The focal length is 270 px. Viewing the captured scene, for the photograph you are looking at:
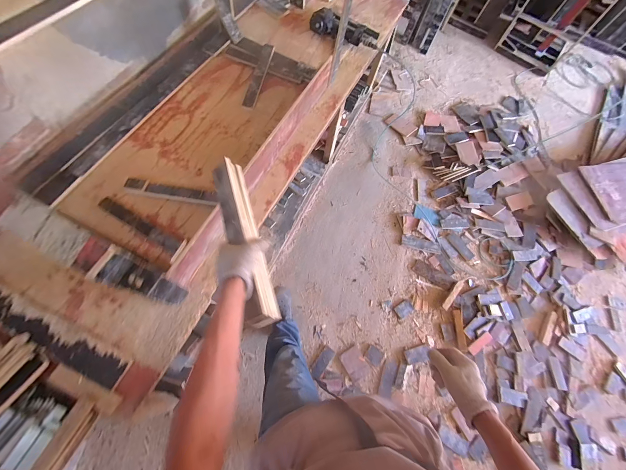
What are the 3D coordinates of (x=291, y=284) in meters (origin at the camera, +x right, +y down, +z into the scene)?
(-0.122, 0.283, 1.533)

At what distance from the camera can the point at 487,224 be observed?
6.079 ft

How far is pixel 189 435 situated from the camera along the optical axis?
1.070 ft

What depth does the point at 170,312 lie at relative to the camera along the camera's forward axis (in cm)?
81.0

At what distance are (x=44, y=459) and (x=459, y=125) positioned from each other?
9.269ft

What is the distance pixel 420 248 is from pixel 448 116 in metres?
1.283

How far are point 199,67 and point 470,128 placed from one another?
206.4cm

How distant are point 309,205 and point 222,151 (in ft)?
2.483

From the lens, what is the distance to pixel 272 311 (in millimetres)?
524

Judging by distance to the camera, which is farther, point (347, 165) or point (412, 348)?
point (347, 165)

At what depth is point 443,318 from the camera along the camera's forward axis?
157.0 centimetres

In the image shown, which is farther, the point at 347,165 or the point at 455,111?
the point at 455,111

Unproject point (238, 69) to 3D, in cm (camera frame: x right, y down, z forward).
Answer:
(-33.5, -74.4, 119.8)

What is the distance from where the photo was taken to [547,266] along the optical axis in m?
1.788

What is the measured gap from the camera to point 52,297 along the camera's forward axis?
0.779 meters

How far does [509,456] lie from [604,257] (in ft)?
7.463

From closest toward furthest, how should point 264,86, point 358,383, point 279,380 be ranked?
point 279,380 → point 264,86 → point 358,383

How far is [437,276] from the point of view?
166.9 cm

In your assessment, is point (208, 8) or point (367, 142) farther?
point (367, 142)

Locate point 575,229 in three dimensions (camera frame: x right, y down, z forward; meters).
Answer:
(1.855, -0.037, 1.884)

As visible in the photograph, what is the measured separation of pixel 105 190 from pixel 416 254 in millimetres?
1615

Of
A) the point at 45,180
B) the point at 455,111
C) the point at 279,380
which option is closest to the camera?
the point at 279,380

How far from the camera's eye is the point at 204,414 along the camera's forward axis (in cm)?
35.0
